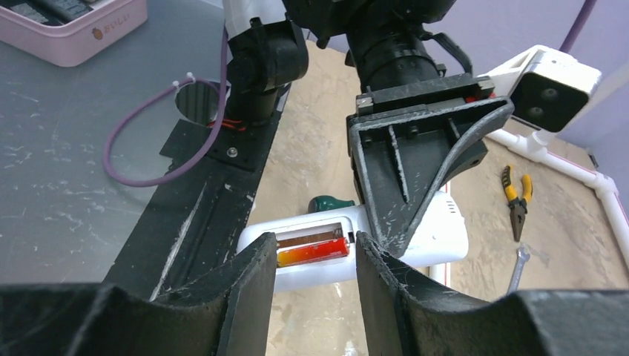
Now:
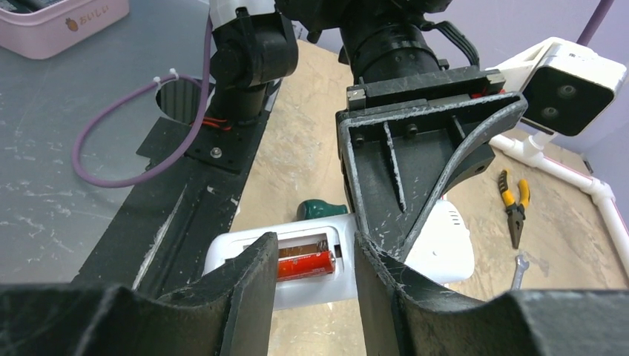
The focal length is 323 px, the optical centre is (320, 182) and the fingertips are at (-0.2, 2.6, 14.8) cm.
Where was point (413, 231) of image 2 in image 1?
[415, 219]
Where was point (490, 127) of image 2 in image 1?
[481, 128]
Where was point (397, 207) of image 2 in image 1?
[402, 199]
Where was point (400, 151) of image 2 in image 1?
[404, 150]
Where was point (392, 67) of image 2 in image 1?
[395, 74]
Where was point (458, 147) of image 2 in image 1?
[453, 146]
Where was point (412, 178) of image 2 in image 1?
[414, 173]
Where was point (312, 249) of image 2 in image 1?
[328, 236]
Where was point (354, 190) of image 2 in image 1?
[364, 185]
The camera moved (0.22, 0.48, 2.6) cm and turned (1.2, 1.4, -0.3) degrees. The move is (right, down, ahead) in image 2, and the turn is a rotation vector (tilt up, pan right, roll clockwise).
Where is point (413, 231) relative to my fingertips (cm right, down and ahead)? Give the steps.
Same point in image 1: (415, 219)
Lens distortion: small
Corrected for the turn = (415, 219) rotated by (-1.2, -1.4, 0.3) degrees = (407, 226)
Parallax in x = 407 - 413 = -6 px, too small to triangulate
Depth by eye ≈ 15.6 cm
Right of the camera = (x - centre x) · depth / focal length = (413 - 320) · 15.6 / 323 = 4.5 cm
Down from the camera = (y - centre y) · depth / focal length = (231 - 182) · 15.6 / 323 = 2.4 cm
Offset = (right, down, depth) - fingertips = (4.5, 2.4, 15.6) - (-0.2, 2.6, 14.8) = (4.7, -0.2, 0.8) cm
Would closing now pinch that exact spot? maybe
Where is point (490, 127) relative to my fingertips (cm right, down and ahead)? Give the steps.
Same point in image 1: (481, 128)
Lens distortion: small
Corrected for the turn = (481, 128) rotated by (-1.2, -1.4, 0.3) degrees = (471, 136)
Parallax in x = 471 - 490 = -19 px
Pixels from centre = 471 - 320 = 151 px
Depth = (focal length · move right - pixels from centre · move ahead) / parallax = (323 · 0.22 - 151 · 2.6) / (-19) = (71.06 - 392.6) / (-19) = -321.54 / (-19) = 16.9 cm
Right of the camera = (x - centre x) · depth / focal length = (490 - 320) · 16.9 / 323 = 8.9 cm
Down from the camera = (y - centre y) · depth / focal length = (127 - 182) · 16.9 / 323 = -2.9 cm
Offset = (right, down, depth) - fingertips = (8.9, -2.9, 16.9) - (-0.2, 2.6, 14.8) = (9.1, -5.5, 2.1) cm
Would closing now pinch that exact spot? no
